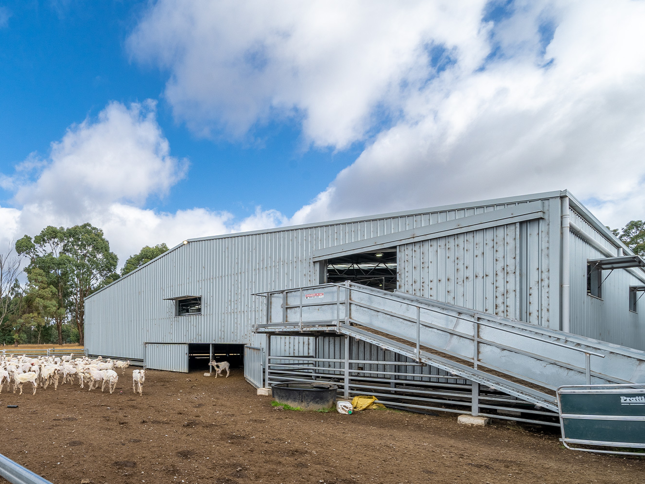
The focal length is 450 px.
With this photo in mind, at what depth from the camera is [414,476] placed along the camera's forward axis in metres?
6.87

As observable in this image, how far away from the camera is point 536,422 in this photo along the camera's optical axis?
31.4 feet

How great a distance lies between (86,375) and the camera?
1640 centimetres

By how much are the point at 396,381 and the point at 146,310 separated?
64.0 feet

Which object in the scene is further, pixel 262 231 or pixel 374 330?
pixel 262 231

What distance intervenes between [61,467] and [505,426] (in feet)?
29.9

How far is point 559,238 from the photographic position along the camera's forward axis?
39.5 feet

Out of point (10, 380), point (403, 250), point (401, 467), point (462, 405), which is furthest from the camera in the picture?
point (10, 380)

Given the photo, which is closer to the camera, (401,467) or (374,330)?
(401,467)

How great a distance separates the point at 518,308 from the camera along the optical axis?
12.4 meters

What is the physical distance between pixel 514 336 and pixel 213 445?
684 centimetres

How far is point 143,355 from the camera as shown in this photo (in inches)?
1061

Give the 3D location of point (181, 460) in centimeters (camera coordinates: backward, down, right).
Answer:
(-743, 361, -233)

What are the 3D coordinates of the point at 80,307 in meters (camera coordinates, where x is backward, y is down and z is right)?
(-60.55, 8.83, -32.81)

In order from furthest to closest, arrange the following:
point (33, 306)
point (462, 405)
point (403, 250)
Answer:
point (33, 306)
point (403, 250)
point (462, 405)

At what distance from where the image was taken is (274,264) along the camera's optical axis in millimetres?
19171

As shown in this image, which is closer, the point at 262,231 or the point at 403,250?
the point at 403,250

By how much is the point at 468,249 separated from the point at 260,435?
789cm

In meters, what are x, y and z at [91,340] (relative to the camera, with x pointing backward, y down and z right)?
(-33.99, 7.49, -17.53)

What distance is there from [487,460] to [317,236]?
10.9 metres

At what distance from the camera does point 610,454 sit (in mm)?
8070

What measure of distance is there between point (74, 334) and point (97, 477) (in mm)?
70370

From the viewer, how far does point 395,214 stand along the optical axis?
15309 millimetres
